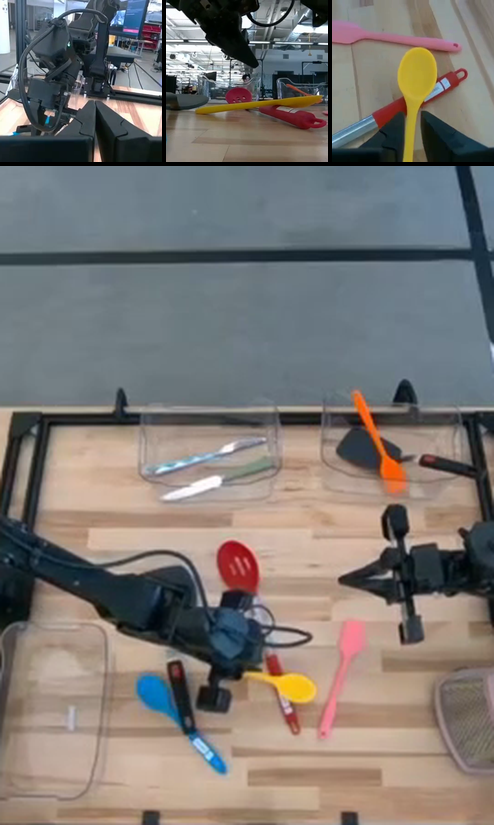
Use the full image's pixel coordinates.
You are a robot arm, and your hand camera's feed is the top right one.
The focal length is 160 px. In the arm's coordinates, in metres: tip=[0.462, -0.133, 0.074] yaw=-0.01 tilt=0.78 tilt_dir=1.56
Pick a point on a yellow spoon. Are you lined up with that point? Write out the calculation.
Yellow spoon: pixel (415, 79)
Where the gripper would land if lowered vertically: (409, 132)
Error right in the picture ≈ 0.007 m
Error up in the picture ≈ 0.053 m
Picture right, in the arm's axes = (cos(yaw), sin(yaw)) = (cos(-0.01), sin(-0.01)) = (1.000, -0.010)
Picture up, in the arm's axes = (-sin(yaw), cos(yaw)) = (0.010, 1.000)
Move = error right × picture right + error up × picture up = 0.007 × (1.000, -0.010) + 0.053 × (0.010, 1.000) = (0.008, 0.053) m
New position = tip + move = (0.462, -0.133) + (0.008, 0.053) = (0.470, -0.080) m
Length of the move = √(0.008² + 0.053²) = 0.054 m
Lined up (within 0.02 m)? 0.054 ≥ 0.02, so no
